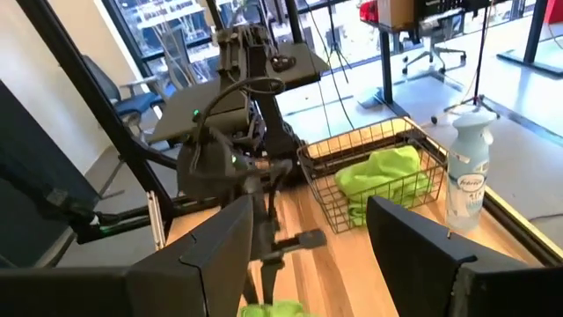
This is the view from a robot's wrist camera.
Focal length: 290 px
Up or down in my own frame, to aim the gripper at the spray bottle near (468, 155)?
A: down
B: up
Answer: A
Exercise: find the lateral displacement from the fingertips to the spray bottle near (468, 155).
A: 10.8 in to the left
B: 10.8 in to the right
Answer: B
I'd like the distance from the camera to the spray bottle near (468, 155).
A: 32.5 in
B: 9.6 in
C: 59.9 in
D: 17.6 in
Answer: D
